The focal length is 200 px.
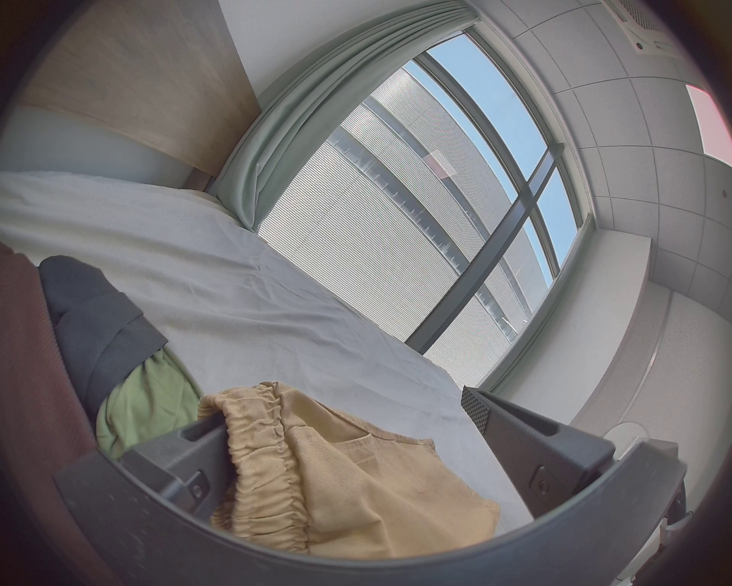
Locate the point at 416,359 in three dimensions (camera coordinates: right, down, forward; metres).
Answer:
(0.297, 0.381, 1.097)

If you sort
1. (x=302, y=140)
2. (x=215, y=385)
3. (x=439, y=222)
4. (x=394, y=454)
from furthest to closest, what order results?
(x=439, y=222) → (x=302, y=140) → (x=394, y=454) → (x=215, y=385)

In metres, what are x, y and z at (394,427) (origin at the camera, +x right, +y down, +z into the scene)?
(0.058, 0.270, 0.349)

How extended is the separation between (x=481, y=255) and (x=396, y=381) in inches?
48.74

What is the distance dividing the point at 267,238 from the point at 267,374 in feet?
2.963

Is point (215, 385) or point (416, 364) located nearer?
point (215, 385)

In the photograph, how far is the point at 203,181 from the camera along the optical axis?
0.647 meters

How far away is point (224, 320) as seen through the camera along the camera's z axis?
0.840ft

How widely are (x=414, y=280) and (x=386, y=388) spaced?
93.0cm

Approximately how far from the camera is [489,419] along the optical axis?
0.063m

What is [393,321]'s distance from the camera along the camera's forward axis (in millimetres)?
1361

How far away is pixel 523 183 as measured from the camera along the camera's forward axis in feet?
4.079

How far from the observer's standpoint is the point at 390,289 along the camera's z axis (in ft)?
4.183

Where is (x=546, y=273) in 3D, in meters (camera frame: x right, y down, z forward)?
(1.887, -0.217, 1.603)

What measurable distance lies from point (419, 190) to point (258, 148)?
0.910m

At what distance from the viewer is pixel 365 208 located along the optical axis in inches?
41.69

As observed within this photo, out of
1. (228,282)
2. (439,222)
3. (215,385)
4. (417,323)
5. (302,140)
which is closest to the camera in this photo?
(215,385)

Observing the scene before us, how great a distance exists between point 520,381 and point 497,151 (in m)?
2.054

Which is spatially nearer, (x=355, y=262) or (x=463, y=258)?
(x=355, y=262)

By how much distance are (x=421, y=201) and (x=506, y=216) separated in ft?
2.688

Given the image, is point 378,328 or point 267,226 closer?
point 267,226

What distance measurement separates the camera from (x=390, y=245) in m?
1.176

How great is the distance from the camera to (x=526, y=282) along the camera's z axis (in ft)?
5.003
